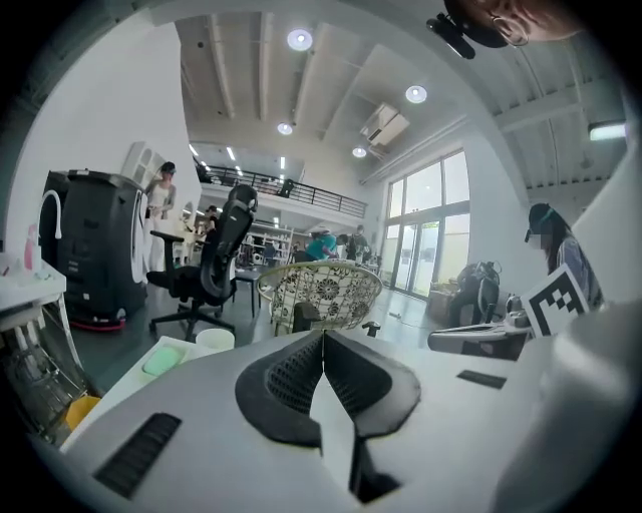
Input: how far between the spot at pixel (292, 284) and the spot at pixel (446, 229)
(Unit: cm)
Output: distance from the spot at pixel (292, 284) to the spot at pixel (446, 229) is roughly 460.2 cm
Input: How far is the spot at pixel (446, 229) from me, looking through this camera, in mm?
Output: Relative to the camera, the spot at pixel (446, 229) sits at a depth of 3381 mm.
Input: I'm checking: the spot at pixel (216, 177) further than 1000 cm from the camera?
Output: Nope
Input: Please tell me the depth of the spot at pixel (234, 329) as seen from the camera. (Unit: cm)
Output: In this image, the depth of the spot at pixel (234, 329) is roughly 102.2 cm.
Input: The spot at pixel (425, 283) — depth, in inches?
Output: The z-distance from the camera to the spot at pixel (425, 283) is 148.5 in.
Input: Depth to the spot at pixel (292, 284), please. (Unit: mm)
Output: The distance from the camera to the spot at pixel (292, 284) is 456 mm.
